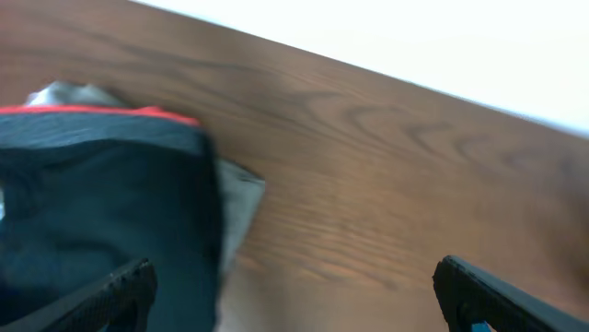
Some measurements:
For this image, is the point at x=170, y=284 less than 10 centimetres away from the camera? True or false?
false

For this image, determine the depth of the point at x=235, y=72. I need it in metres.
Somewhere near 0.454 metres.

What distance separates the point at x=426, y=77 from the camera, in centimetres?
Close to 51.8 centimetres.

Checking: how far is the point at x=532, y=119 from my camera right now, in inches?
Somewhere near 23.0 inches.

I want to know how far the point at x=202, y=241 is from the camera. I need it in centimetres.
That's 28.0 centimetres.

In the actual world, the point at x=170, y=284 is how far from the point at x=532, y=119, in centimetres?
Straight line: 68.9 centimetres.

